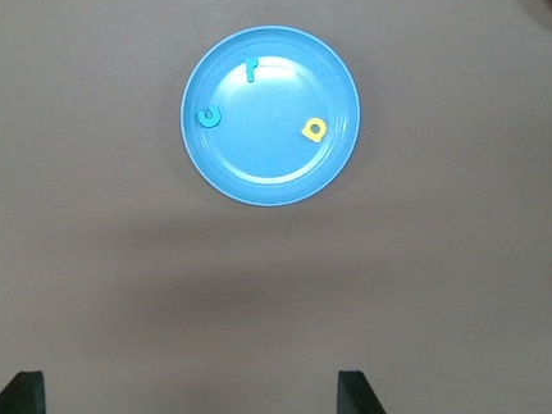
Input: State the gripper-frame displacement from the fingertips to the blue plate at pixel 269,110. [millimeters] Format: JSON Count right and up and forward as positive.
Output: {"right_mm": 61, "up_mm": 121, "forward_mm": 415}
